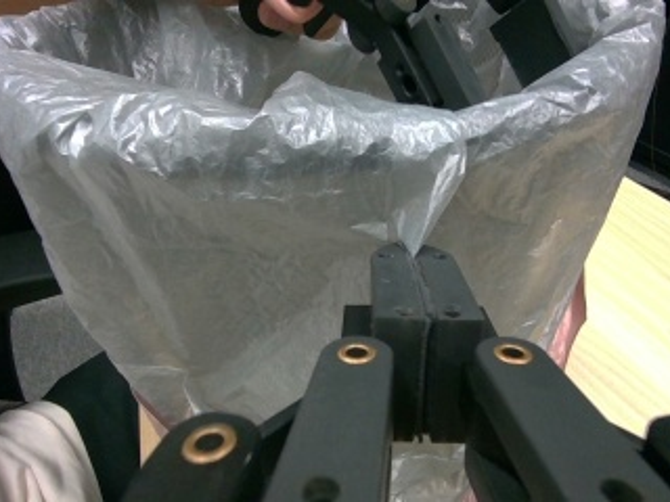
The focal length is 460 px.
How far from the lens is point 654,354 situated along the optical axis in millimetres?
353

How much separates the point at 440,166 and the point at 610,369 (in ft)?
1.114

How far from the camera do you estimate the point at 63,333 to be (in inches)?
51.97

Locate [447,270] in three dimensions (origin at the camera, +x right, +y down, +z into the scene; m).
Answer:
(0.023, 0.004, 0.093)

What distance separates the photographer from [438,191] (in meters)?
0.096

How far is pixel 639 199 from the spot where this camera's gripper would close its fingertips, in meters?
0.544

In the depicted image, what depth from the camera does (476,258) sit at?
0.125m

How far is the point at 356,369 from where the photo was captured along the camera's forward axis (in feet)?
0.218

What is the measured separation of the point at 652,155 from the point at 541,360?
6.246 ft

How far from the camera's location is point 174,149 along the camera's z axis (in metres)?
0.099

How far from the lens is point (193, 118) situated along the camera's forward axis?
9.8 cm

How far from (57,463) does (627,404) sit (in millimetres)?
434

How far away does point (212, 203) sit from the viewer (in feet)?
0.350

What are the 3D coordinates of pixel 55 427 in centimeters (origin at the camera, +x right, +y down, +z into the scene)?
(-23.2, 14.8, 39.5)

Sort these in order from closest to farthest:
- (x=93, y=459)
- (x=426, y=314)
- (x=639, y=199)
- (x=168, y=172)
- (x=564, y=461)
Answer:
(x=564, y=461) → (x=426, y=314) → (x=168, y=172) → (x=93, y=459) → (x=639, y=199)

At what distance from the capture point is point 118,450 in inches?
15.52

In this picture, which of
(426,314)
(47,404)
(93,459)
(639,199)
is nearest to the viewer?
(426,314)

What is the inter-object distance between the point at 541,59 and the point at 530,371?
0.143 m

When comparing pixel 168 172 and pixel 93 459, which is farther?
pixel 93 459

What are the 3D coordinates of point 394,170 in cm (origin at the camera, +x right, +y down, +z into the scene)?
(1.3, -1.7, 9.6)

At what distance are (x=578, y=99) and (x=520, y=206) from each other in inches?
1.13

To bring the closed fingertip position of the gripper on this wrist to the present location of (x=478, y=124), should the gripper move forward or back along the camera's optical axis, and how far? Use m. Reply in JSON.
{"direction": "back", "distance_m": 0.019}

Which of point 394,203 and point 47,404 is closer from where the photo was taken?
point 394,203

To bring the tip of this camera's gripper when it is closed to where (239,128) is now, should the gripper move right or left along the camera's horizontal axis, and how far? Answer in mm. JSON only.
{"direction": "left", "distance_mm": 37}

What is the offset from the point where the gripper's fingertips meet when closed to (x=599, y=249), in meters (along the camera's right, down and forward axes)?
(0.261, -0.008, 0.346)

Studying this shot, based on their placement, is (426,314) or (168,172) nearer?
(426,314)

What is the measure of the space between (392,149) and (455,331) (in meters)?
0.040
